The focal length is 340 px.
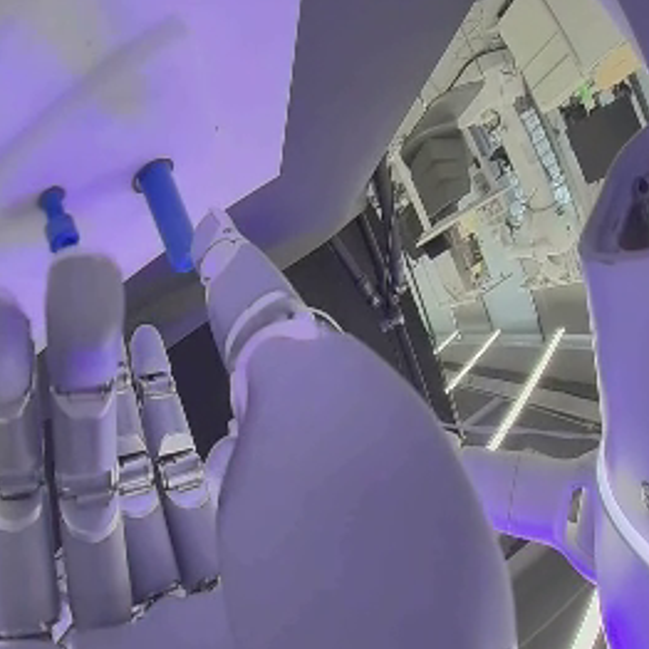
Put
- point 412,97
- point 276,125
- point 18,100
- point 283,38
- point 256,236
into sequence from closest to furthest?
point 18,100
point 283,38
point 276,125
point 412,97
point 256,236

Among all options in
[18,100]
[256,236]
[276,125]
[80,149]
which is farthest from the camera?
[256,236]

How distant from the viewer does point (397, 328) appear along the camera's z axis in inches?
29.52

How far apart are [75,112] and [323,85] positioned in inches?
5.71

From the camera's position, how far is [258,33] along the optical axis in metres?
0.12

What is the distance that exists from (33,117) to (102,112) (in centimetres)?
2.7

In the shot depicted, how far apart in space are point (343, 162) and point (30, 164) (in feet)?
0.97

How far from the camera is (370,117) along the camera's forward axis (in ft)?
0.91

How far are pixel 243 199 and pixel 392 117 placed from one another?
156mm

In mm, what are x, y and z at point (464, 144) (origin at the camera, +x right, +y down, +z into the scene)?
(802, -804, 1757)

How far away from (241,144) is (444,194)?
1832 mm

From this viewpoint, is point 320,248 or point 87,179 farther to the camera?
point 320,248

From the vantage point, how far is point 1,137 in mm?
67

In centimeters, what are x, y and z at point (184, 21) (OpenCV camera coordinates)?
(-4.2, -8.6, 9.3)

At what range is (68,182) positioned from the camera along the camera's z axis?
0.11m

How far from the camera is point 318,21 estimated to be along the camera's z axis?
0.14 meters

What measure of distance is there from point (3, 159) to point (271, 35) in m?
0.11

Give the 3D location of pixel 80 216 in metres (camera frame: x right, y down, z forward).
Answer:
(-0.114, -0.047, 0.130)

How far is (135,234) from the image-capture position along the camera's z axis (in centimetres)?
18.4

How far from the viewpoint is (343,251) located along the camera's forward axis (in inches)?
29.19

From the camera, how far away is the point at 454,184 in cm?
178.2

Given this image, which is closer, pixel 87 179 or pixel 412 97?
pixel 87 179

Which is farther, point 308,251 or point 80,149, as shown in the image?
point 308,251
